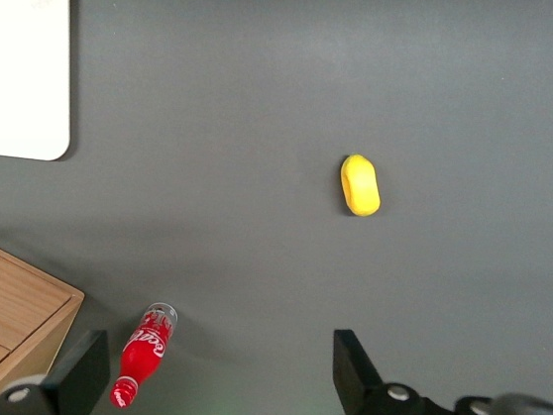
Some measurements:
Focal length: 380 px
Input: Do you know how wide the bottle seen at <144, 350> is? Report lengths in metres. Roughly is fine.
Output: 0.05m
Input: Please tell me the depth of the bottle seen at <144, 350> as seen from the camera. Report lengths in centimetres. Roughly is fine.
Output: 49cm
